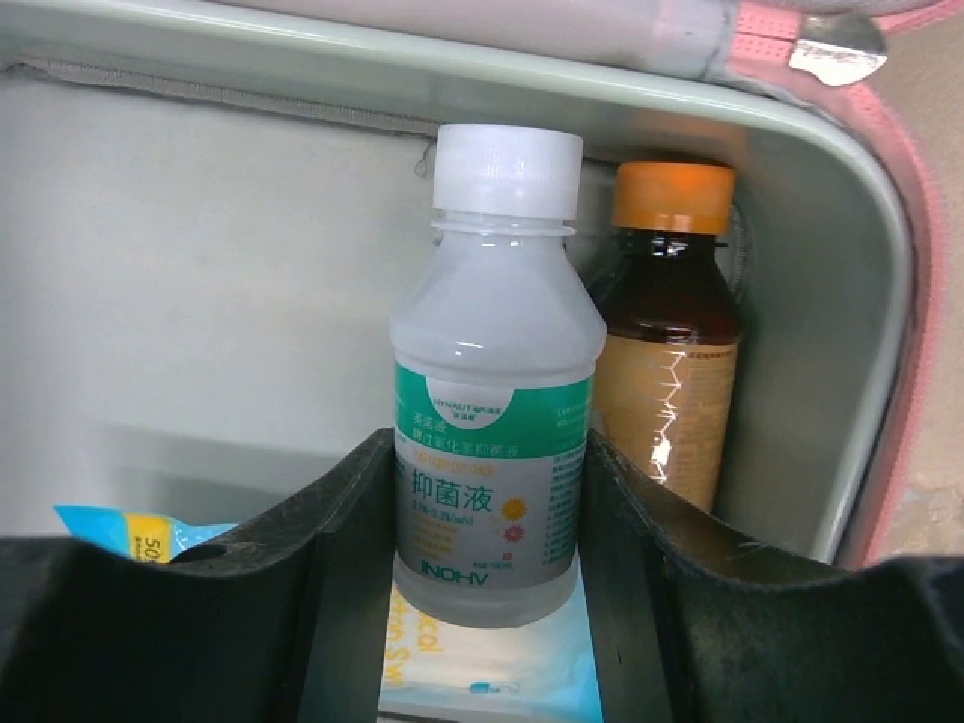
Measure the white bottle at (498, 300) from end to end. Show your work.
Actual size ≈ 9.5 cm
Edge pixels: (498, 125), (498, 625)
Apparent size = 625 - 125 = 500 px
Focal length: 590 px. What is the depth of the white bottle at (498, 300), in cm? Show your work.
Distance = focal length · actual size / apparent size = 590 · 9.5 / 500 = 11.2 cm
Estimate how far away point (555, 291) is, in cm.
11.0
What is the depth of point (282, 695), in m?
0.07
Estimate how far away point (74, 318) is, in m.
0.18
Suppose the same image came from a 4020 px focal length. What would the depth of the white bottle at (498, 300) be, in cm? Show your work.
Distance = focal length · actual size / apparent size = 4020 · 9.5 / 500 = 76.4 cm
